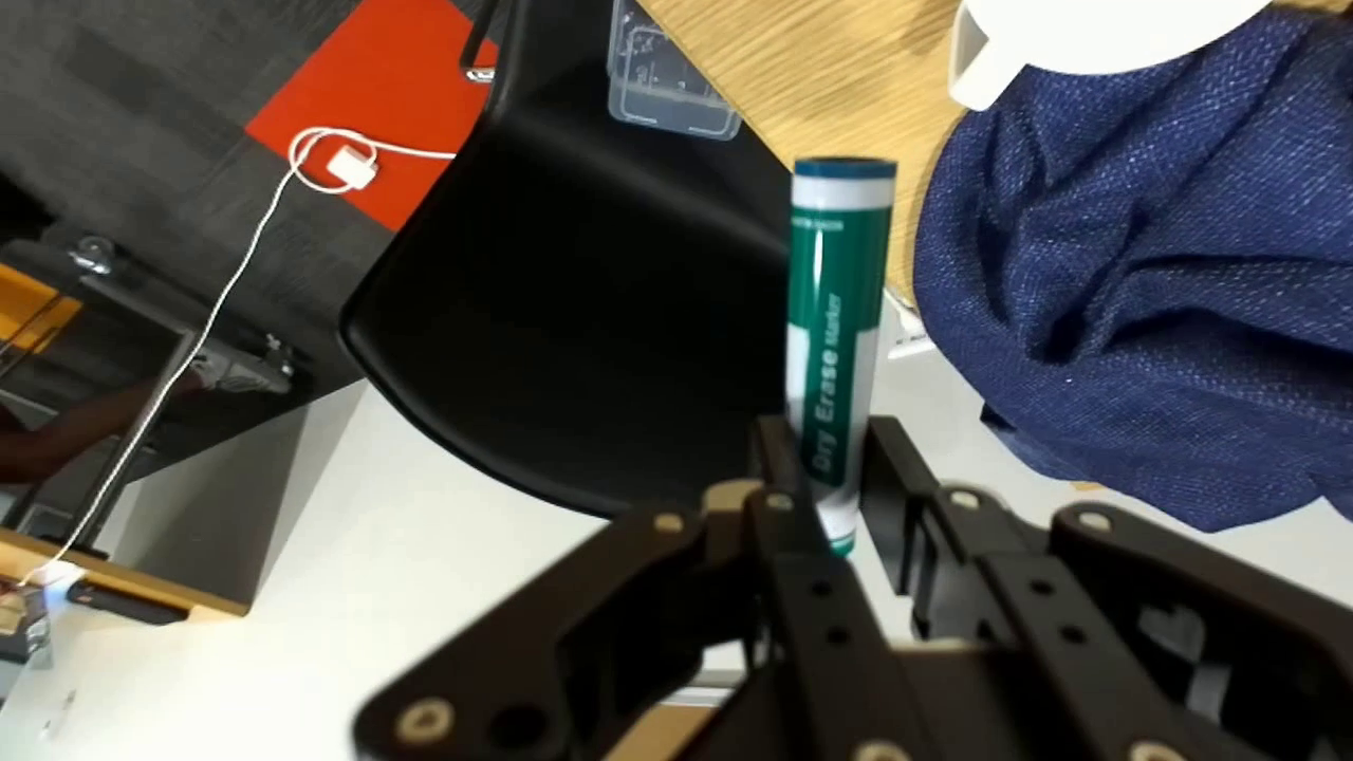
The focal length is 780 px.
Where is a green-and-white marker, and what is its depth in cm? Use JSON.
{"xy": [842, 186], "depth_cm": 13.2}
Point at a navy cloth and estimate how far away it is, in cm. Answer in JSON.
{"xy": [1134, 236], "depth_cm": 35.6}
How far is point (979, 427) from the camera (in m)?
0.805
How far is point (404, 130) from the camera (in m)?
1.378
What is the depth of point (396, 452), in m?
1.684
